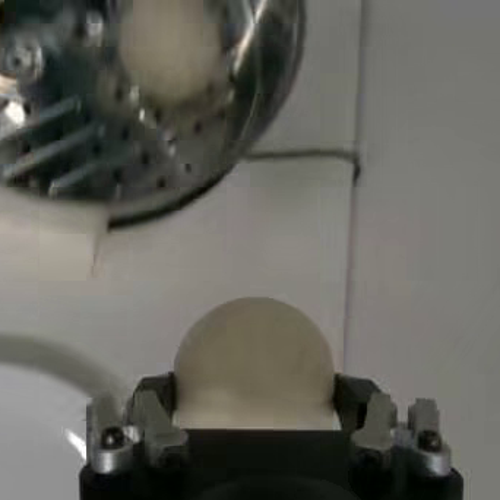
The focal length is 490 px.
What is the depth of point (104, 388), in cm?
46.5
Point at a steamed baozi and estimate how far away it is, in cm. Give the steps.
Position in the image: (255, 364)
Opposite edges: (174, 363), (332, 363)
Span in the image = 332 - 174 = 158 px
Actual span ~ 7.4 cm
Distance = focal length * actual span / span in the image = 490 * 7.4 / 158 = 22.9 cm
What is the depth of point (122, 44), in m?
0.351
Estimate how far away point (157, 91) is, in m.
0.355
